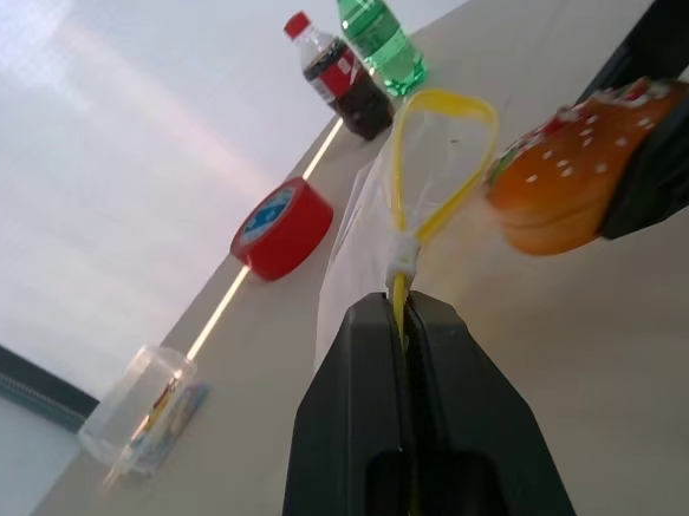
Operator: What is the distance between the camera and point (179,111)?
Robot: 80.8 centimetres.
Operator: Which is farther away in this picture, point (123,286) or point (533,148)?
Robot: Point (123,286).
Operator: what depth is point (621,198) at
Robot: 14.5 centimetres.
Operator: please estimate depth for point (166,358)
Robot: 46.3 centimetres.
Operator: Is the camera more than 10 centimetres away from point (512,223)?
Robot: Yes.
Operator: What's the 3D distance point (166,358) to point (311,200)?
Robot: 21.4 centimetres.
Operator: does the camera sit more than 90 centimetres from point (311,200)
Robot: No.
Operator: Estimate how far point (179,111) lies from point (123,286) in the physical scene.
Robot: 31.2 centimetres.
